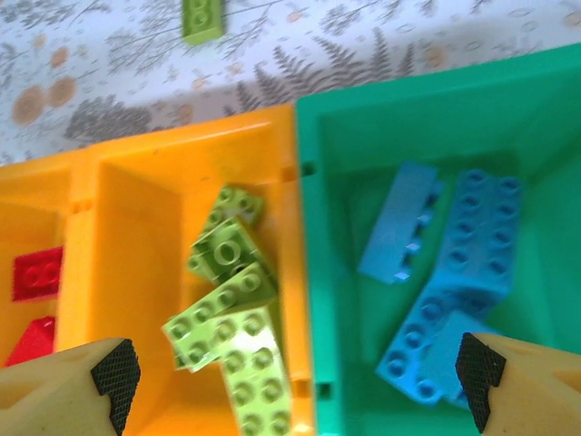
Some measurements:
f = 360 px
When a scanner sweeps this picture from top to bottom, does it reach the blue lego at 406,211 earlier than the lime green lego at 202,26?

No

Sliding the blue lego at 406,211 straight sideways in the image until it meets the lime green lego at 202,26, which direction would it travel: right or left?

Left

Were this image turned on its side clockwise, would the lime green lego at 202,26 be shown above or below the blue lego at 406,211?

Above

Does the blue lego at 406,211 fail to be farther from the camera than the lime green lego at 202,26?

Yes

